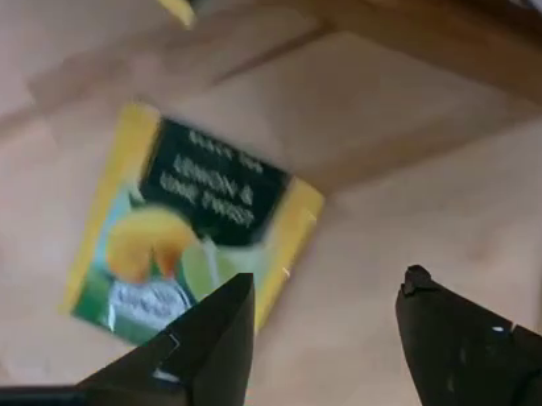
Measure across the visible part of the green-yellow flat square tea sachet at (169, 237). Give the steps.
Actual size: about 6.7 cm
Edges: (93, 203), (281, 289)
Size in pixels = sqrt((281 - 93)^2 + (289 - 203)^2) = 207 px
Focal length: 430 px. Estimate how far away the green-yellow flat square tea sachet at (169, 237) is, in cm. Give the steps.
Depth = focal length * actual size / size in pixels = 430 * 6.7 / 207 = 13.9 cm
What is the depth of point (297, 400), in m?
0.158
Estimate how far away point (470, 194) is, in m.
0.131
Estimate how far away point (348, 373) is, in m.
0.154
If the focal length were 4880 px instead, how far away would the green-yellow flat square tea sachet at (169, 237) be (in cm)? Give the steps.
Depth = focal length * actual size / size in pixels = 4880 * 6.7 / 207 = 158.0 cm
